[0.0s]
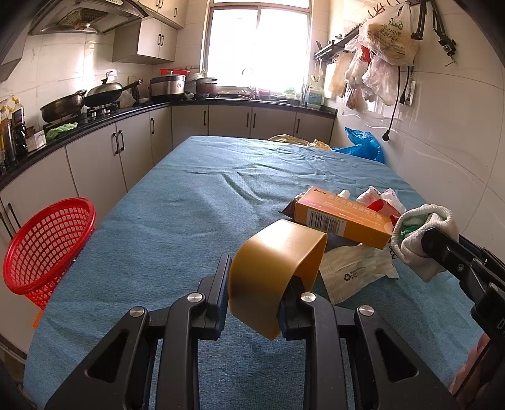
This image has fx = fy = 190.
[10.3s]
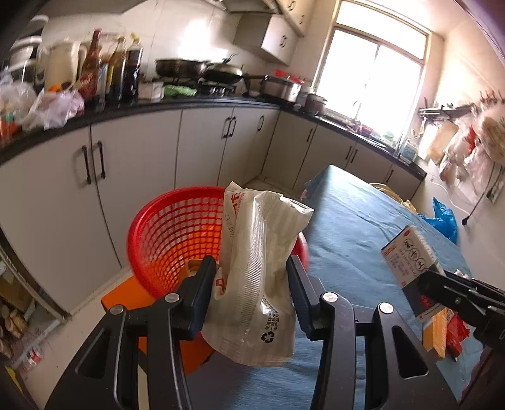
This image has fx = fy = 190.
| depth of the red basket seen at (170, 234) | 273 mm |
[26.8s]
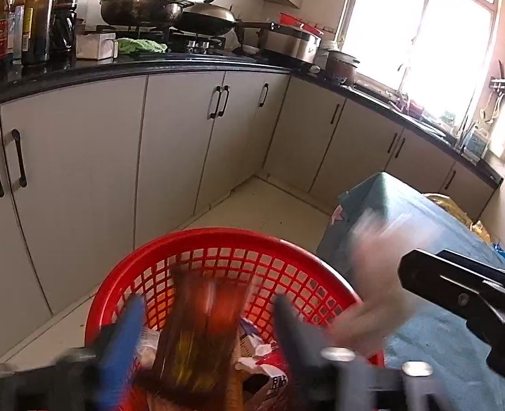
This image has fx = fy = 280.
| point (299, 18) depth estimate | 1845 mm |
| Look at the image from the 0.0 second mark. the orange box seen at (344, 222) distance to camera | 170 mm |
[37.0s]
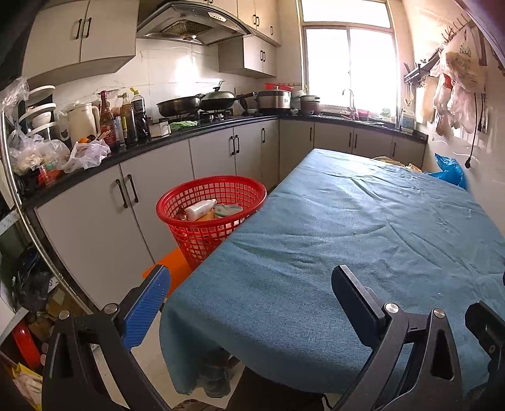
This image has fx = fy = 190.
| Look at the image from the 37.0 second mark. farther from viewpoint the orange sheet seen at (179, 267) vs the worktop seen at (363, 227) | The orange sheet |
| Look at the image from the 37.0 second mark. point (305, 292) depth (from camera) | 175 mm |
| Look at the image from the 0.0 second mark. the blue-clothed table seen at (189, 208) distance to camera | 256 mm |
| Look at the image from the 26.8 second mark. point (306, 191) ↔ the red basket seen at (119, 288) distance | 1734 mm |
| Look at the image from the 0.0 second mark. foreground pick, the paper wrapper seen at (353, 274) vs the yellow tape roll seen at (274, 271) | The yellow tape roll |
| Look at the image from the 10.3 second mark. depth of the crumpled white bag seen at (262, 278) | 89 mm |
